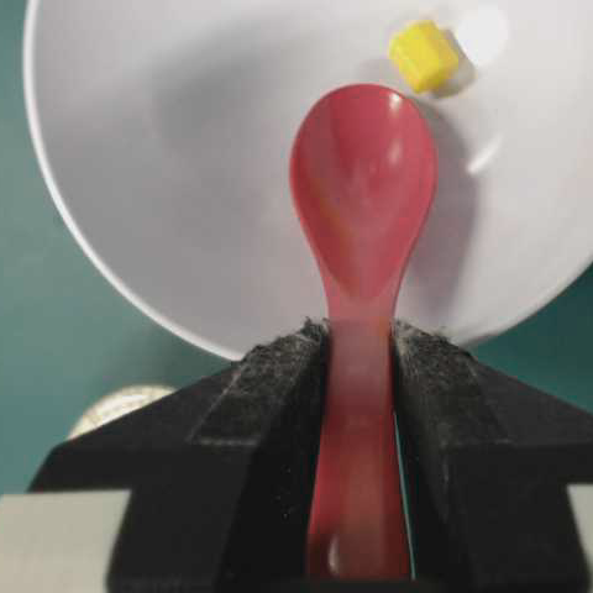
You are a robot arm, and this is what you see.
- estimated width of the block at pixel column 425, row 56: 0.5 in
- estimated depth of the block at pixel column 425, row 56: 8.0 in
